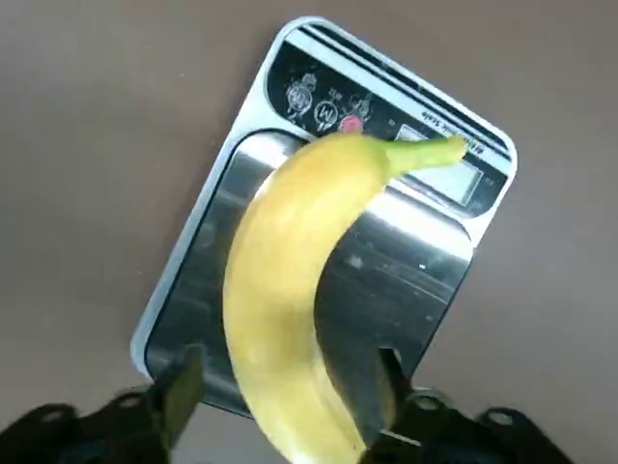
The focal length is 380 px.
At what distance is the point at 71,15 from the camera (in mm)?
175

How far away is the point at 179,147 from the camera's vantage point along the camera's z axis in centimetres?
19.4

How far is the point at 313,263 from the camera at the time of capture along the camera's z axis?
0.16 m

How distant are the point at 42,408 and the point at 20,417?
15.3 centimetres

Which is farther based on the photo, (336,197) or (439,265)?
(439,265)

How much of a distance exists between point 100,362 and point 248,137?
0.487ft

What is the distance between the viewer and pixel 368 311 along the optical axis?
0.675ft

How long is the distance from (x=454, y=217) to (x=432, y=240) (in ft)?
0.06

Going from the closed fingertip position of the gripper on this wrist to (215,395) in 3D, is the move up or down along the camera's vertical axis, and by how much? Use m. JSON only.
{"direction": "down", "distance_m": 0.035}

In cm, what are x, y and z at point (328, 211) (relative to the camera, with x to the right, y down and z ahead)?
(0.8, -1.1, 15.8)

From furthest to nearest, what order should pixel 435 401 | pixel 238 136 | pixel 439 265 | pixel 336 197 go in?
pixel 439 265
pixel 238 136
pixel 336 197
pixel 435 401

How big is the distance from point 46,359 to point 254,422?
0.406 ft

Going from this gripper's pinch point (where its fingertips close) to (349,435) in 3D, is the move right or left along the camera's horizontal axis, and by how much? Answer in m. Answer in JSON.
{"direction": "right", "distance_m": 0.025}

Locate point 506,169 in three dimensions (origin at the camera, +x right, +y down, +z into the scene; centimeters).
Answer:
(10.8, -3.7, 20.5)

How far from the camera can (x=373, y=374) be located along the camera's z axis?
214 mm

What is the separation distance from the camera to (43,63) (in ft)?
0.58

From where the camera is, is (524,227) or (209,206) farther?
(524,227)

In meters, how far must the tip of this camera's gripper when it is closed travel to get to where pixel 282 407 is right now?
0.02

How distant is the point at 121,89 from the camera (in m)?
0.18

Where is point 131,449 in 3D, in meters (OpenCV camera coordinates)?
(-0.037, 0.044, 0.077)

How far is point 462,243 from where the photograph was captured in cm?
20.7

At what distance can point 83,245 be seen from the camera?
19.5 cm

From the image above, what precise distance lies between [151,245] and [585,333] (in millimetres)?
291

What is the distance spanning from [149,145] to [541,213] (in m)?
0.24

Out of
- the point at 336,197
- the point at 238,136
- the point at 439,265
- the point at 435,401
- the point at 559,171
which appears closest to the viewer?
the point at 435,401

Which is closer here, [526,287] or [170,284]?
[170,284]

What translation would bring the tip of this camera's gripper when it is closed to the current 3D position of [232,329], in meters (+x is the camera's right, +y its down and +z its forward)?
(-0.026, -0.011, 0.006)
